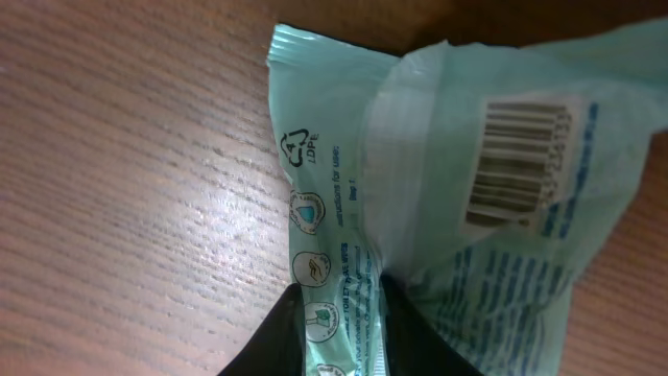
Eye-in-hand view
**Question:** With columns numbered from the right edge, is the column shift that would bring the teal packet at (462, 150) to the centre negative or positive?
**Answer:** positive

**Question:** Assuming x increases rightward, does the barcode have a smaller x-coordinate than the image's centre pixel?
**Answer:** no

